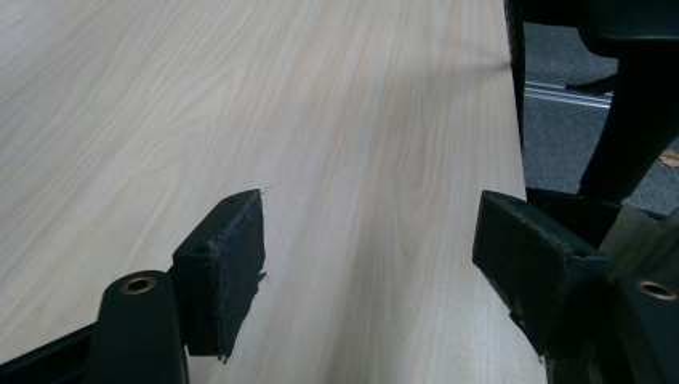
how far away is the point at [194, 120] from the camera in this shot
A: 26.5 cm
B: 16.7 cm
C: 10.5 cm
A
depth from camera for the point at [125, 77]
A: 6.1 cm
B: 29.8 cm
C: 10.4 cm
D: 17.6 cm
B
Which of the two, the point at [574, 79] or the point at [85, 205], is further from the camera?
A: the point at [85, 205]
B: the point at [574, 79]
B
